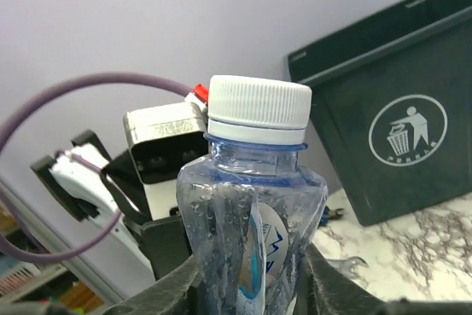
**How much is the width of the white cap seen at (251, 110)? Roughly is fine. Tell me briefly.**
Close to 0.02 m.

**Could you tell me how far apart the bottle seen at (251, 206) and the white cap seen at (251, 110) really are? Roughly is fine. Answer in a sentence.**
That's roughly 0.03 m.

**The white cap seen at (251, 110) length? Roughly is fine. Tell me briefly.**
0.03 m or so.

